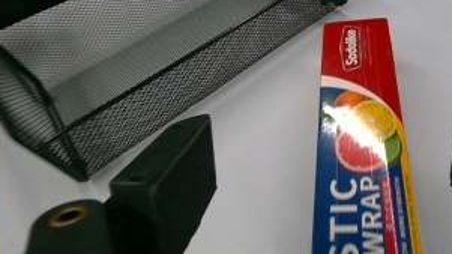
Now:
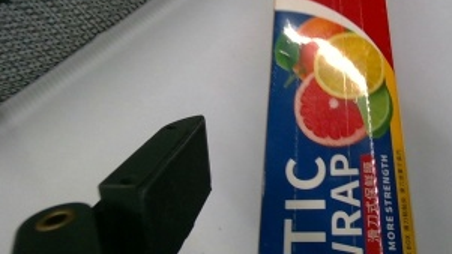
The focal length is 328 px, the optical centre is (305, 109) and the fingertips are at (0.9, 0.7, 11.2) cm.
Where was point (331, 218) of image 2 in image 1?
[361, 217]
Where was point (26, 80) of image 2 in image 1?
[142, 136]
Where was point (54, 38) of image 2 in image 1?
[160, 108]
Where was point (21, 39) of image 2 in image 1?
[138, 109]
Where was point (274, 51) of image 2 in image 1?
[320, 113]
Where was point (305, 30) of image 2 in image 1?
[341, 99]
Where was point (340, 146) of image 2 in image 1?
[366, 171]
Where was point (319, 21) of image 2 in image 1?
[350, 93]
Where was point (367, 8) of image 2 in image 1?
[383, 84]
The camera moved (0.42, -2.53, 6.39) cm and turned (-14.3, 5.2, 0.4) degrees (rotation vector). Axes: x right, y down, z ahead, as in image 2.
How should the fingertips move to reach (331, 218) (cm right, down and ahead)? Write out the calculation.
Match in image 1: (361, 217)
Lens distortion: small
Corrected for the turn = (361, 217) rotated by (14.3, -5.2, -0.4) degrees = (329, 131)
Parallax in y = 131 - 218 = -87 px
Pixels from centre = 131 - 109 = 22 px
Depth = (focal length * move down - pixels from centre * move ahead) / parallax = (328 * (-2.53) - 22 * 6.39) / (-87) = (-829.84 - 140.58) / (-87) = -970.42 / (-87) = 11.2 cm
Right of the camera = (x - centre x) * depth / focal length = (331 - 305) * 11.2 / 328 = 0.9 cm
Down from the camera = (y - centre y) * depth / focal length = (218 - 109) * 11.2 / 328 = 3.7 cm
From the fingertips = (right, down, depth) - fingertips = (0.9, 3.7, 11.2) - (0.9, 0.7, 11.2) = (0.0, 3.0, 0.0) cm
Between the fingers? no
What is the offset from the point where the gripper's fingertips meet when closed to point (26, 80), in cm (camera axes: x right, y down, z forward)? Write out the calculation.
Match in image 1: (142, 136)
Lens distortion: small
Corrected for the turn = (142, 136) rotated by (14.3, -5.2, -0.4) degrees = (101, 54)
Parallax in x = 101 - 26 = 75 px
Pixels from centre = 101 - 305 = -204 px
Depth = (focal length * move right - pixels from centre * move ahead) / parallax = (328 * 0.42 - (-204) * 6.39) / 75 = (137.76 - (-1303.56)) / 75 = 1441.32 / 75 = 19.2 cm
Right of the camera: about -16.6 cm
Down from the camera: about -1.7 cm
From the fingertips = (right, down, depth) - fingertips = (-16.6, -1.7, 19.2) - (0.9, 0.7, 11.2) = (-17.5, -2.4, 8.0) cm
Between the fingers? no
